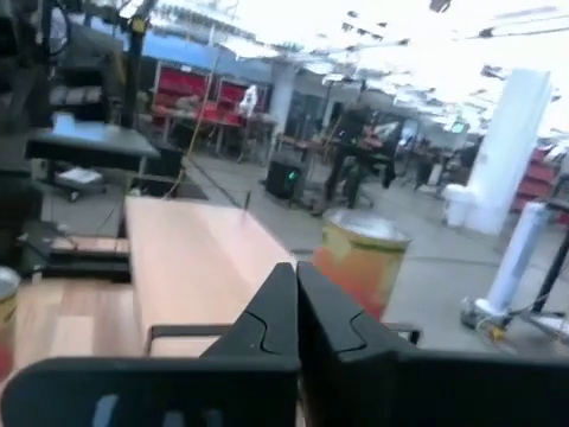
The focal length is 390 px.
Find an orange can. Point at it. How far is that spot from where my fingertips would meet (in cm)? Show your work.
Where the fingertips would meet: pixel (288, 280), depth ≈ 10.9 cm
Orange can: pixel (358, 255), depth ≈ 27.1 cm
Ahead = object depth − fingertip depth = 27.1 − 10.9 = 16.2 cm
Right of the fingertips ≈ 6.5 cm
Down from the fingertips ≈ 1.0 cm
Straight-line distance = √(ahead² + right² + down²) = √(16.2² + 6.5² + 1.0²) = 17.5 cm
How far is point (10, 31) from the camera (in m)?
0.365
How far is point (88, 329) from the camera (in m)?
0.497
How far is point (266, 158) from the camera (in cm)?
538.7
